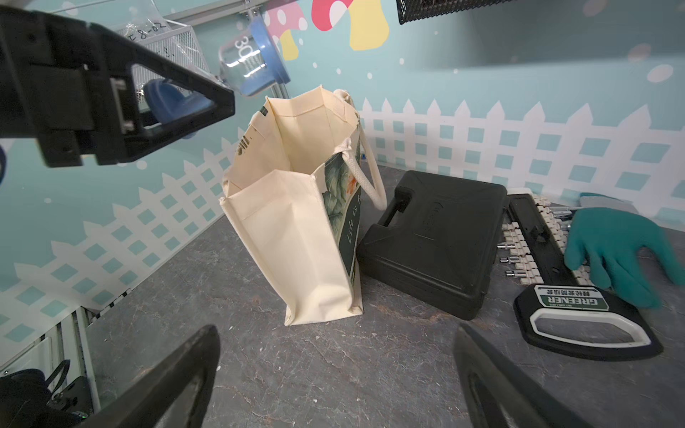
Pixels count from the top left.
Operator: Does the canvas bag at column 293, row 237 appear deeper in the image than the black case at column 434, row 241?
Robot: No
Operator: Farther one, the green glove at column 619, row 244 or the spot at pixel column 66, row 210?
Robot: The spot at pixel column 66, row 210
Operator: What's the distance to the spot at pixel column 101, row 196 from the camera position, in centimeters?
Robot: Approx. 54 cm
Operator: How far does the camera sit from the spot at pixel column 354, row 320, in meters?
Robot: Approx. 0.38 m
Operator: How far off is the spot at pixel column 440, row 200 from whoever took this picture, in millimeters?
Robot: Approx. 432 mm
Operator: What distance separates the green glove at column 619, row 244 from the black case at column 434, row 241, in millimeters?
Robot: Approx. 258 mm
